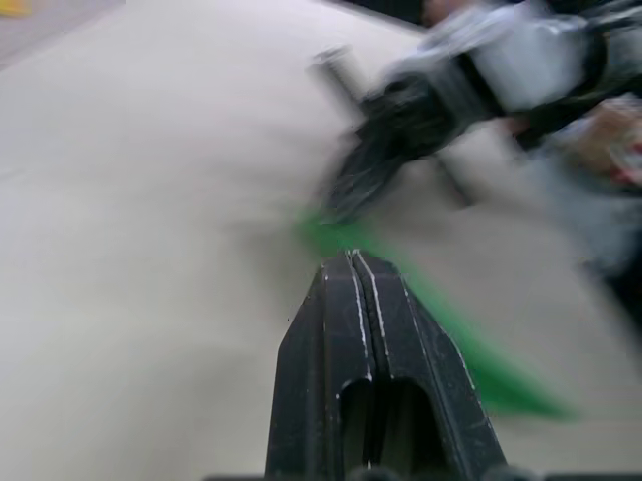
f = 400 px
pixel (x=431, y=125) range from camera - 0.22 m
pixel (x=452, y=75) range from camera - 0.20 m
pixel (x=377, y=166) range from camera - 0.22 m
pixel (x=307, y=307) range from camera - 0.07 m
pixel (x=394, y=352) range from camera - 0.06 m
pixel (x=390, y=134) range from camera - 0.22 m
